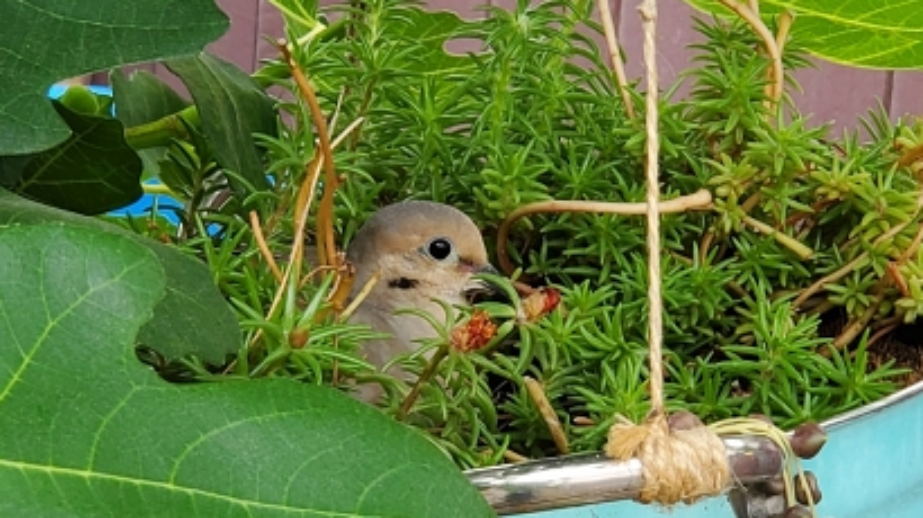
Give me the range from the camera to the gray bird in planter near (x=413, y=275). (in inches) 31.1 in
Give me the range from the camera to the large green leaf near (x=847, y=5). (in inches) 33.7 in
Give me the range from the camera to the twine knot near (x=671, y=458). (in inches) 23.9 in
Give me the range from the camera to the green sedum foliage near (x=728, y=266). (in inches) 30.4 in
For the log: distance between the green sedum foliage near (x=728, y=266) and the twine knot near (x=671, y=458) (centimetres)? 17.6 cm
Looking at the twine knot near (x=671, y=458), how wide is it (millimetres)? 34 mm
